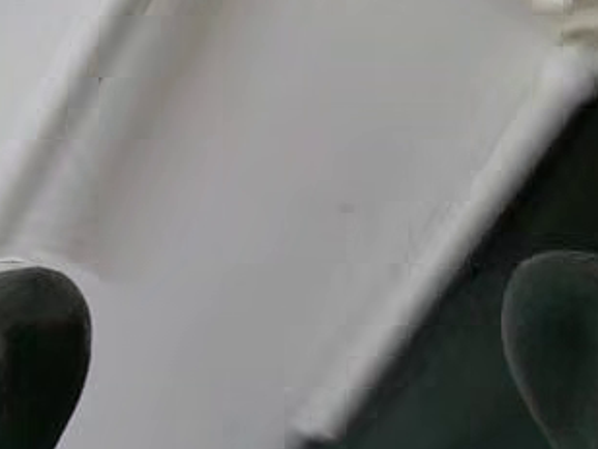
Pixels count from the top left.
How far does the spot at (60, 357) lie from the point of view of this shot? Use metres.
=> 0.089 m
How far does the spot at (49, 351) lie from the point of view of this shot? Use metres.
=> 0.086 m
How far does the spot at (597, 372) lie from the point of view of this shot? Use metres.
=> 0.083 m
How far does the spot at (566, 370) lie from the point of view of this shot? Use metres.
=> 0.090 m
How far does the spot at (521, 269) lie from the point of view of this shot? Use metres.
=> 0.102 m
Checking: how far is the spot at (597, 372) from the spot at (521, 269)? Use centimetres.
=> 2.1 cm
